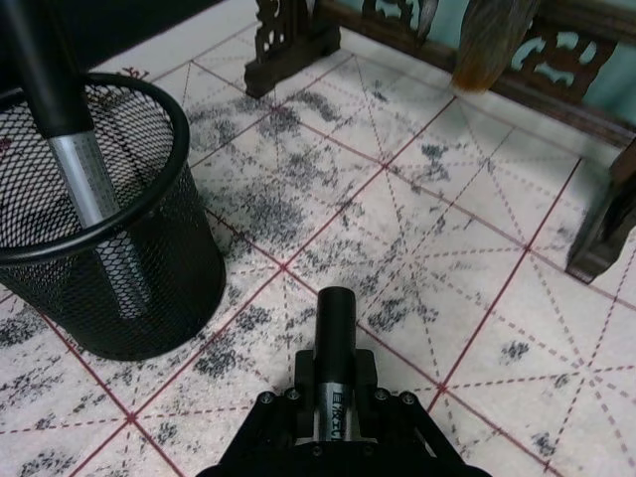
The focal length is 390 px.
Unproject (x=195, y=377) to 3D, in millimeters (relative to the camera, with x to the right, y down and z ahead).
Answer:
(-56, 65, 182)

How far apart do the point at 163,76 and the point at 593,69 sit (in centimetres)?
29.4

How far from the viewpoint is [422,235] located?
0.751ft

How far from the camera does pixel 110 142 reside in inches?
7.12

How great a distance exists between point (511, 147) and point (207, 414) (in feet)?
0.834

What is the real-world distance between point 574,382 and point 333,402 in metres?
0.121

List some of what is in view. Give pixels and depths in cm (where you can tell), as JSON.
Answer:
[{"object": "pen holder", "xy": [159, 288], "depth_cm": 15.3}, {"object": "calligraphy cloth", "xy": [477, 257], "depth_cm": 22.0}, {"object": "water-based marker", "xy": [336, 322]}]

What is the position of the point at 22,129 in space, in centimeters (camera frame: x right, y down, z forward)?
(-12.8, -4.7, 16.9)

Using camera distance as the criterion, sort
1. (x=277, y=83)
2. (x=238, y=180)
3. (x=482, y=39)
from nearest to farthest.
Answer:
(x=482, y=39) < (x=238, y=180) < (x=277, y=83)

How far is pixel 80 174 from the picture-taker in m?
0.149

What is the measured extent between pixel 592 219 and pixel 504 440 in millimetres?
150

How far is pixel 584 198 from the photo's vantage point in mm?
247

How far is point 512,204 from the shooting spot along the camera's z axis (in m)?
0.243

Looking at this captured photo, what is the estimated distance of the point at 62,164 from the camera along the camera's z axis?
147 millimetres

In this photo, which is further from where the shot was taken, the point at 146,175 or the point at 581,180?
the point at 581,180

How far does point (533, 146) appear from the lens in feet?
0.898

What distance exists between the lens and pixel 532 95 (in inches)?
8.40

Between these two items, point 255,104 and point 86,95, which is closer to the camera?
point 86,95
